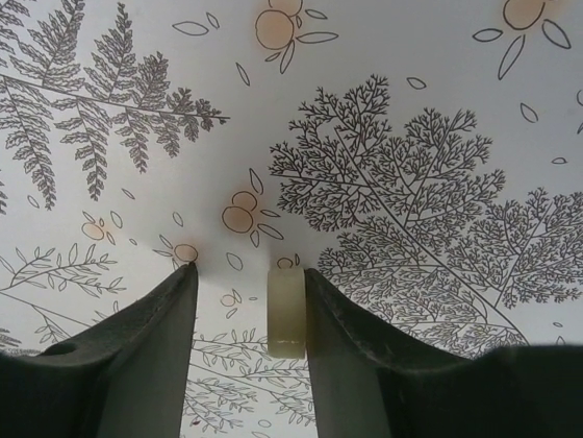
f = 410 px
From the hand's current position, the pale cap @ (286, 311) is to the right.
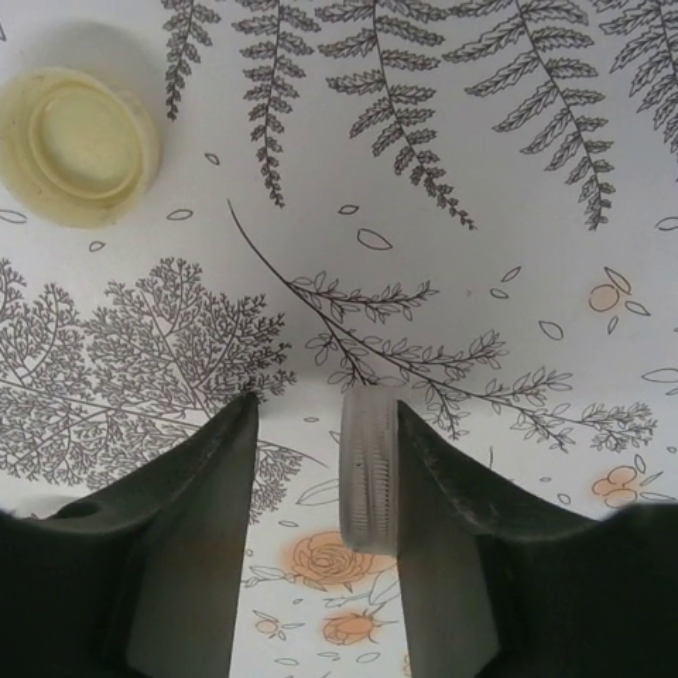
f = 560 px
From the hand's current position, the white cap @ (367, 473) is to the right.
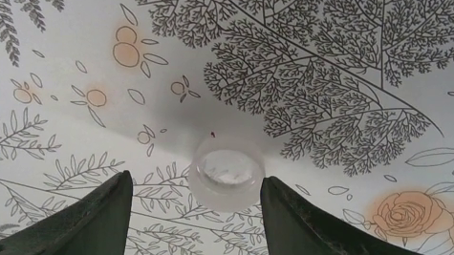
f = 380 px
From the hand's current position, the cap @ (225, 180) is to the right.
